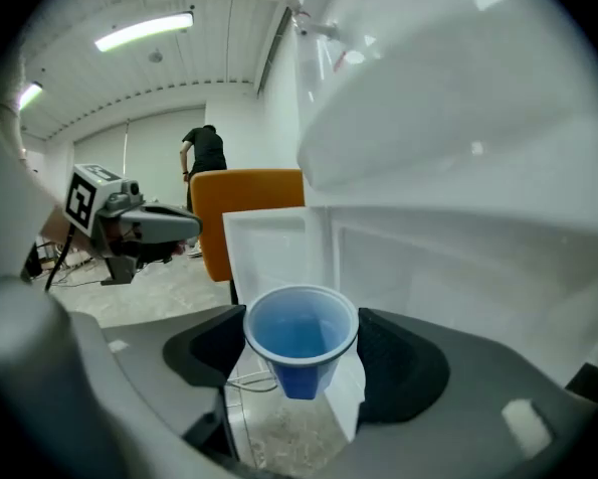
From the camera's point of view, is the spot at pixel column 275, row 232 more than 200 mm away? Yes
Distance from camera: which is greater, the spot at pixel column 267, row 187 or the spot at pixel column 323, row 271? The spot at pixel column 267, row 187
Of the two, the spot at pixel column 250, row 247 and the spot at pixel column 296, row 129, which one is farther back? The spot at pixel column 296, row 129
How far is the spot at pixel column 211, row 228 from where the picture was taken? 484 mm
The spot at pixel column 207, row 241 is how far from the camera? 490 mm
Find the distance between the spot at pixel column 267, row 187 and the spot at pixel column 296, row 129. 1009 mm
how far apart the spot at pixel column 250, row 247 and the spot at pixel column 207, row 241 214 mm
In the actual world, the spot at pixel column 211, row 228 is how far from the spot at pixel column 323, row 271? 416 mm
